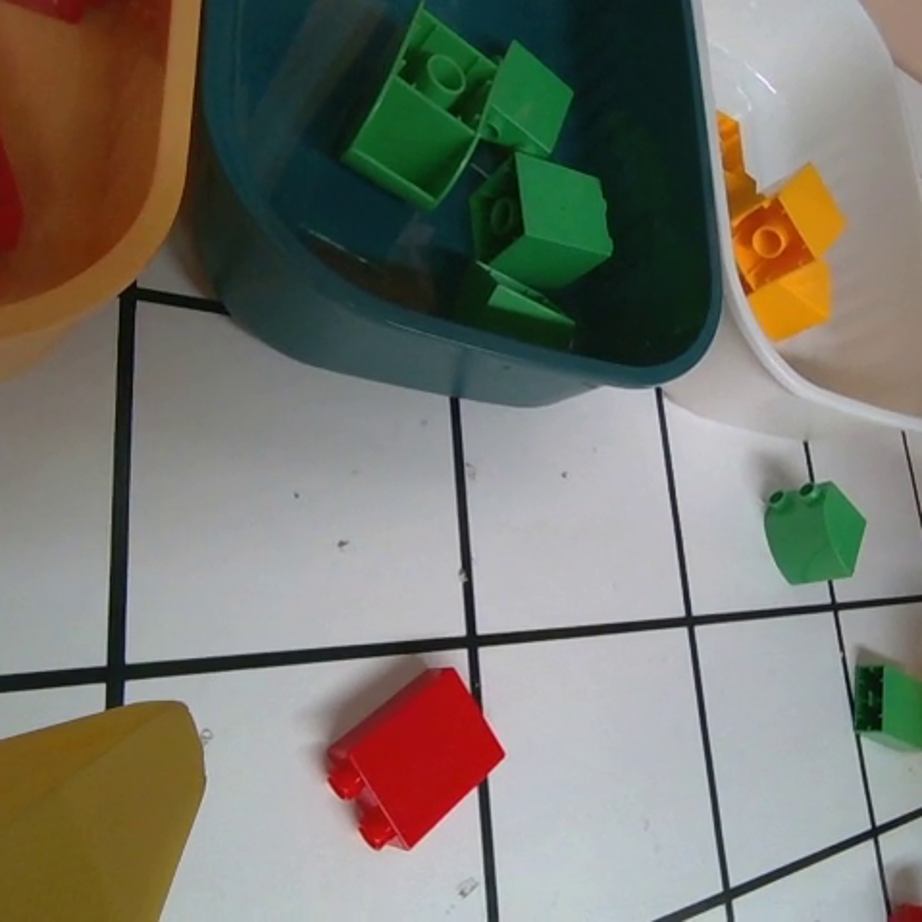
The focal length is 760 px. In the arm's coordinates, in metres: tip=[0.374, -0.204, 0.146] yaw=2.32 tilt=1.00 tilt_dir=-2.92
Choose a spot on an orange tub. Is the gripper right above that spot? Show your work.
Orange tub: at (91, 95)
Going straight down, the gripper lands at: (238, 739)
Gap right in the picture ≈ -0.066 m
Gap up in the picture ≈ 0.165 m
Picture right, in the arm's axes = (cos(yaw), sin(yaw)) = (cos(2.32), sin(2.32)) = (-0.681, 0.732)
Picture up, in the arm's axes = (-sin(yaw), cos(yaw)) = (-0.732, -0.681)
Move = gap right * picture right + gap up * picture up = -0.066 * (-0.681, 0.732) + 0.165 * (-0.732, -0.681) = (-0.076, -0.161) m
Target = tip + move = (0.374, -0.204) + (-0.076, -0.161) = (0.298, -0.365) m
Distance to move = sqrt((-0.076)^2 + (-0.161)^2) = 0.178 m
Lined up (within 0.02 m)? 0.178 >= 0.02, so no
